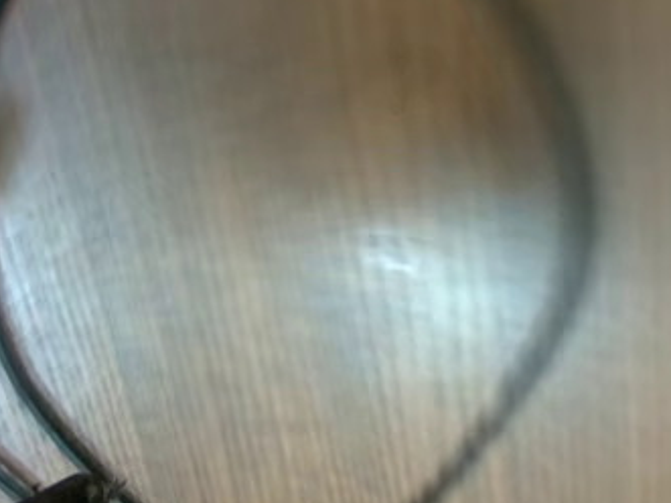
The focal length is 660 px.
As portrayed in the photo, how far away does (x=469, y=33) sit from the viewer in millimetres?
175

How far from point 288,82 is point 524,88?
0.210ft

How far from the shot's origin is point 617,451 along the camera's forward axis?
0.21 metres

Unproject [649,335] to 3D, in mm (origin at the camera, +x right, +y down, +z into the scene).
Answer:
(101, 27, 200)

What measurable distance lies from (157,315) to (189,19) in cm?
8.3

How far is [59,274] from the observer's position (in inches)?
7.84

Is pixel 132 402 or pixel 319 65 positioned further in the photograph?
pixel 132 402

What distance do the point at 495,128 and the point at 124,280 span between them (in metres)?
0.11

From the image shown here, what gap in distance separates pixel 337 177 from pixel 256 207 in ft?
0.08

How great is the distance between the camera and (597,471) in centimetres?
21.6

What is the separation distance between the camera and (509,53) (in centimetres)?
17.6

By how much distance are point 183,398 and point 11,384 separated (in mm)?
50

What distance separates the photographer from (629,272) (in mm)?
194

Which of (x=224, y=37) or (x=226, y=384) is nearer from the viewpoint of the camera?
(x=224, y=37)

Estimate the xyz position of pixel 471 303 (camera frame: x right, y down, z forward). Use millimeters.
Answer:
(42, 16, 198)

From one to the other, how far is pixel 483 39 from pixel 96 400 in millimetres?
156

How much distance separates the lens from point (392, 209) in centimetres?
19.1

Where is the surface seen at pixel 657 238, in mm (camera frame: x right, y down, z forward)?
(99, -4, 190)

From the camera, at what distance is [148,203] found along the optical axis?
19.2 centimetres

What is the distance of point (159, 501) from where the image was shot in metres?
0.22

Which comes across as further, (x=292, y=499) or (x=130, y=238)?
(x=292, y=499)
